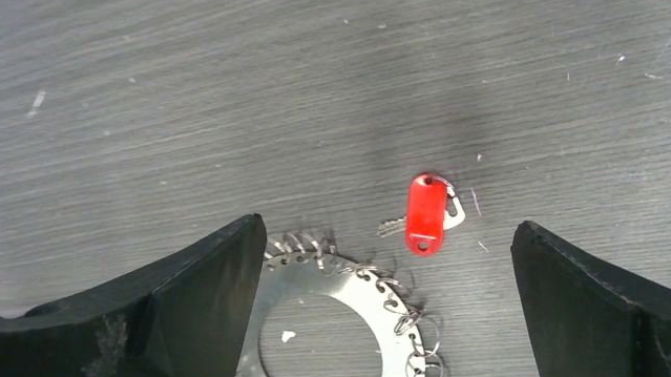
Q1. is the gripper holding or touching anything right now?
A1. no, the gripper is open and there's nothing between its fingers being held.

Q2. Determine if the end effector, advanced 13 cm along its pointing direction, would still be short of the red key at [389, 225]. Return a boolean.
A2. false

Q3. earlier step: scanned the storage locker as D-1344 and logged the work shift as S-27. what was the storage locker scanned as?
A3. the storage locker was scanned as D-1344.

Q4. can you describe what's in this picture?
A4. a red tag with a silver key attached lies on a scuffed grey wood-grain surface, near a curved metallic piece lined with small metal rings, with two dark gripper fingers at the lower edges.

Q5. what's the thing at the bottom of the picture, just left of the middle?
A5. it's a curved, pale metallic ring-like piece with lots of small metal rings or hooks along its outer edge.

